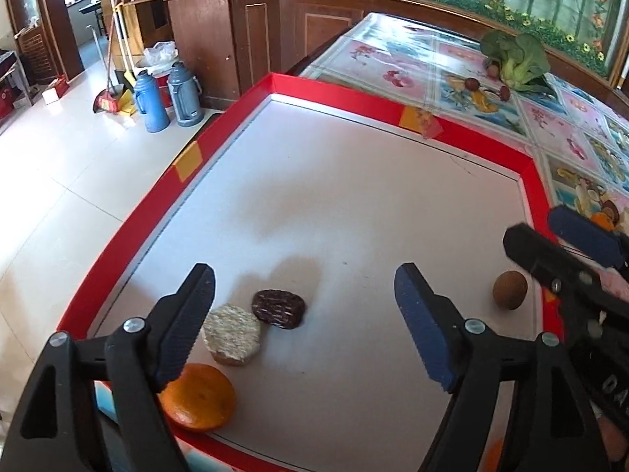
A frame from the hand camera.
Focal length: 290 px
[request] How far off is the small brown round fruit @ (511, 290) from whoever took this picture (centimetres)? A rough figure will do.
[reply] Roughly 13 cm from the viewpoint.
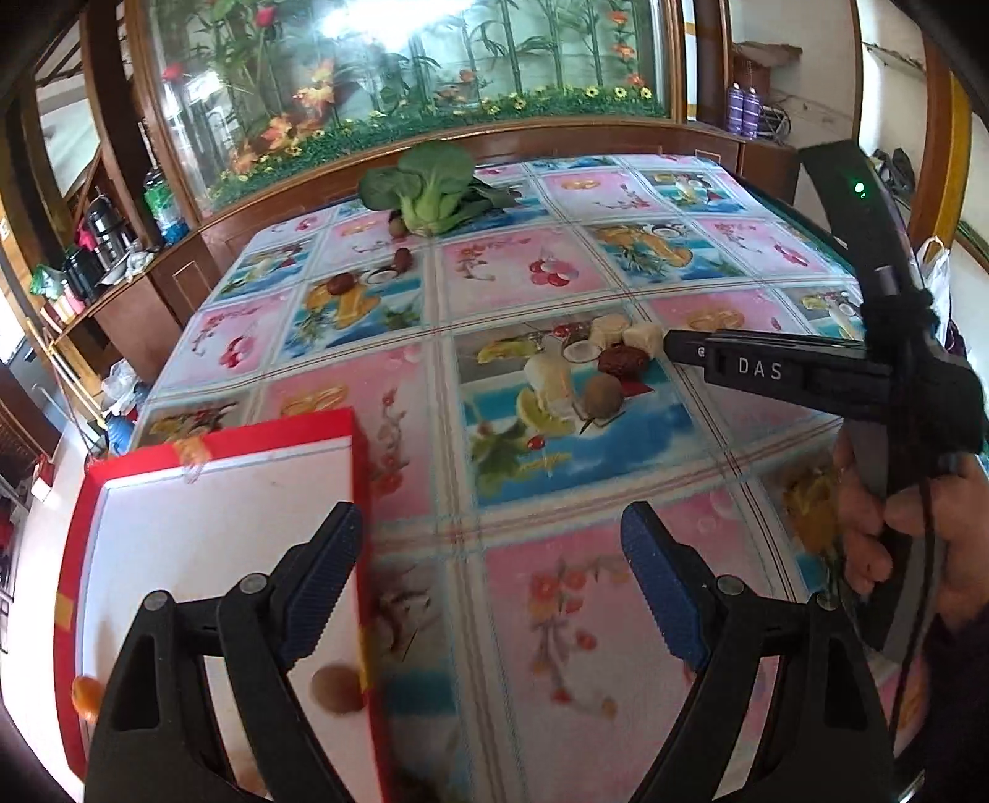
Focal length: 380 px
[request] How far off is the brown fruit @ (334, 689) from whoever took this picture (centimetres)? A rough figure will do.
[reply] Roughly 11 cm from the viewpoint.
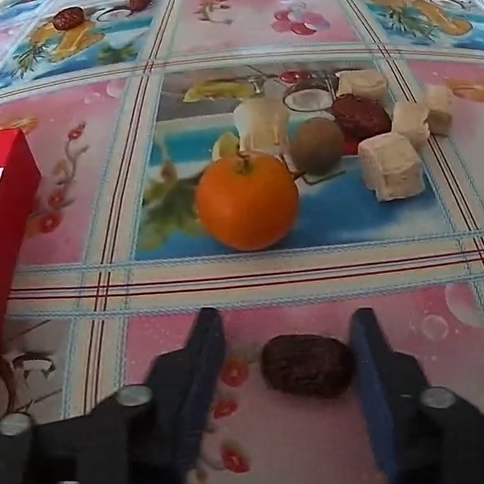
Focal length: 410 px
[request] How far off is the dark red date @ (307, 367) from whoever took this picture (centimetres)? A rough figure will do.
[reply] Roughly 11 cm from the viewpoint.
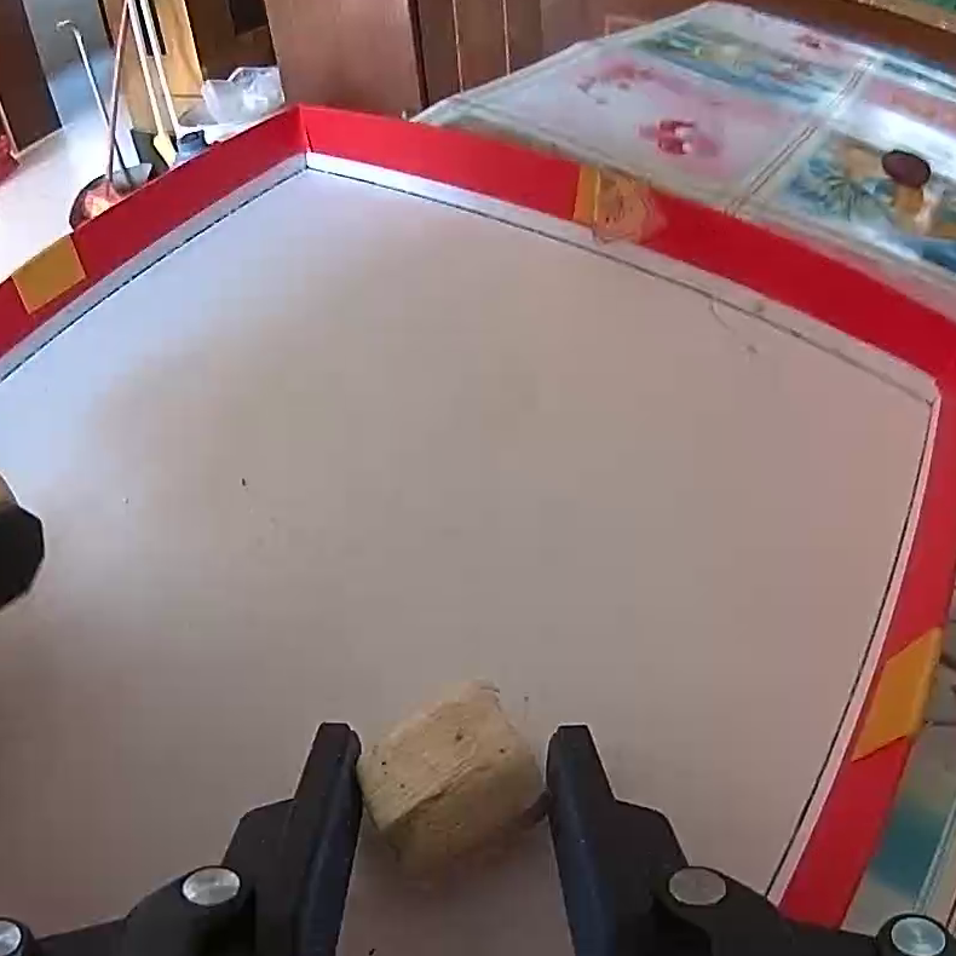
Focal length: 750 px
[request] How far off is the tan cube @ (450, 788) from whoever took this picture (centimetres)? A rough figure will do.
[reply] Roughly 10 cm from the viewpoint.
